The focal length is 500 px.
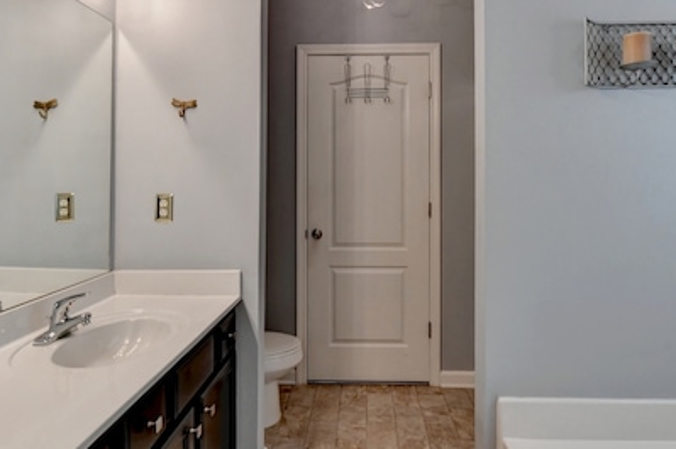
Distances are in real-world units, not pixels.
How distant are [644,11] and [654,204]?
0.63 metres

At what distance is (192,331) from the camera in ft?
5.39

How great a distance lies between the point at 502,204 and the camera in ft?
5.59

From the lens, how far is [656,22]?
5.35ft

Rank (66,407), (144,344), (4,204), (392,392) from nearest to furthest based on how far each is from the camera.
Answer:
(66,407) < (4,204) < (144,344) < (392,392)

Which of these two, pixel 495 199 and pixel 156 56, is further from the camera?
pixel 156 56

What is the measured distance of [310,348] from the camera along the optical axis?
3342mm

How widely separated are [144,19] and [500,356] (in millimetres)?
1932

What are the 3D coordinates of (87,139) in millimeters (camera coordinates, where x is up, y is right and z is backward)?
(337, -999, -1888)

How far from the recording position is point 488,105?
1676mm

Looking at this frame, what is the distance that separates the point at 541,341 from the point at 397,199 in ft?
5.38

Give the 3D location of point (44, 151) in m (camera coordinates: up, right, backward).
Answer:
(0.26, -1.03, -1.67)

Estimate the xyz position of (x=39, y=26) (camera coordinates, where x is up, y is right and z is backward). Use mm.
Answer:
(684, -1033, -1592)

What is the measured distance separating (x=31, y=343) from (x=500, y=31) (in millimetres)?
1799

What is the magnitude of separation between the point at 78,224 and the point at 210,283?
578mm

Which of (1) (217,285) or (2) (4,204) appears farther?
(1) (217,285)

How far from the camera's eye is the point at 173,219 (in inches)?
83.4

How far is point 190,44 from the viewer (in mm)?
2053

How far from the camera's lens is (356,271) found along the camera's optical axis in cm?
332

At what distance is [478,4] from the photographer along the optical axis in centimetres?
171

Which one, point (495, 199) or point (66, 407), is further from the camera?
point (495, 199)

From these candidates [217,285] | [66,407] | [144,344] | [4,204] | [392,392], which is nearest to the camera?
[66,407]

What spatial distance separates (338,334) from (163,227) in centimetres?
160
